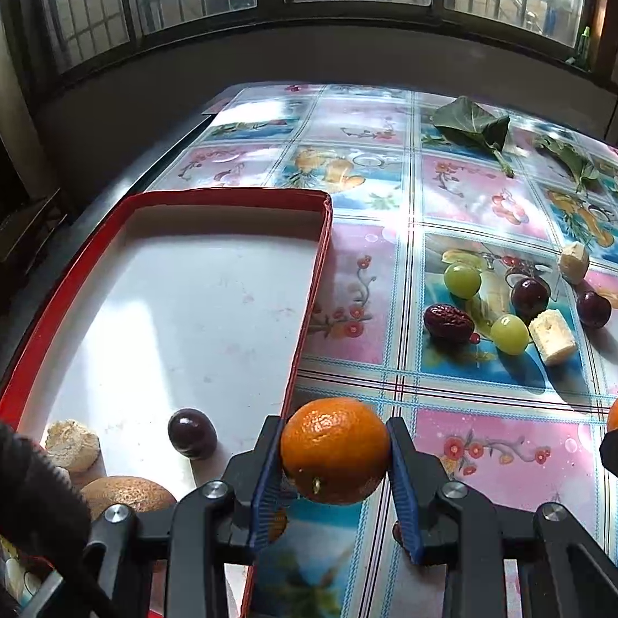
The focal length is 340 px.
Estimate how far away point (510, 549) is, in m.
0.062
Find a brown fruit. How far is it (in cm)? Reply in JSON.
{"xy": [129, 493], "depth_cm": 11.9}
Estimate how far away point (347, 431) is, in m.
0.097
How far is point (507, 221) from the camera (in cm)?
27.4
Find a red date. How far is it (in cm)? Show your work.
Position in the image: (447, 322)
Edges: (444, 341), (451, 305)
Apparent size = √((451 − 444)² + (341 − 305)²) = 37 px
Physical size ≈ 2.2 cm
Depth = focal length × physical size ÷ apparent size = 340 × 2.2 ÷ 37 = 20.2 cm
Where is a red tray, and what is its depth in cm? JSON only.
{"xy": [308, 307], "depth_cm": 18.3}
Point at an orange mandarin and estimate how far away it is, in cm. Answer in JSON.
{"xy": [334, 449], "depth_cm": 9.5}
